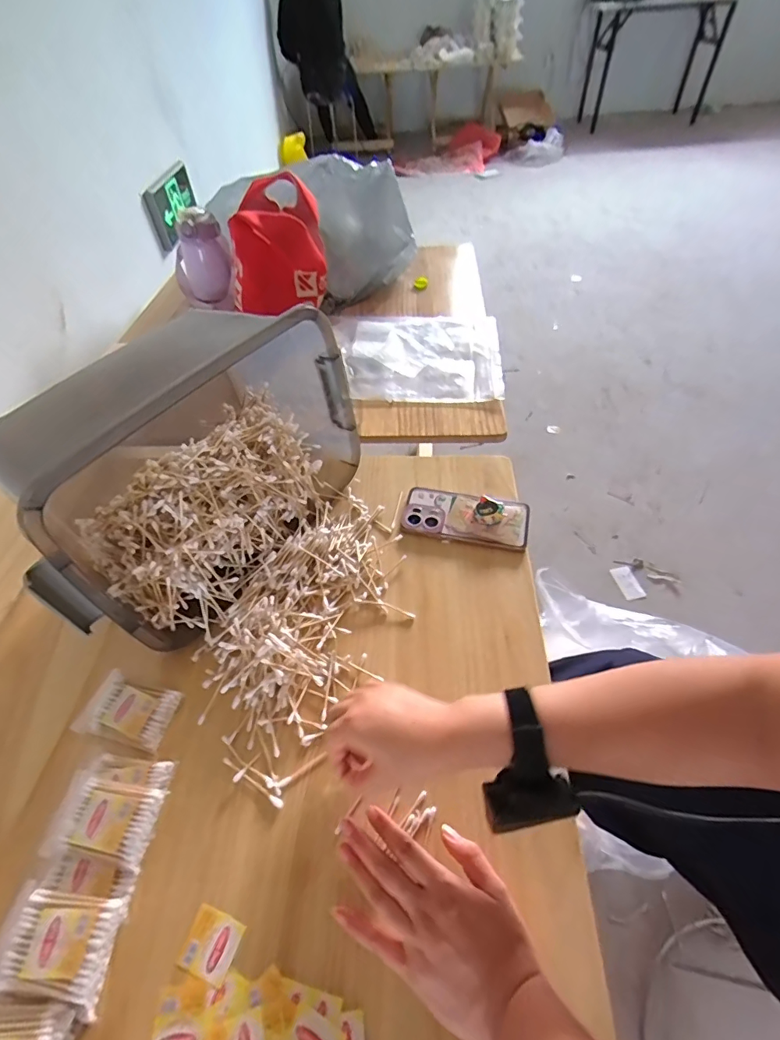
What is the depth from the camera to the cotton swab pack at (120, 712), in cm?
47.7
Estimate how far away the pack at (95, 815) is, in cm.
41.4
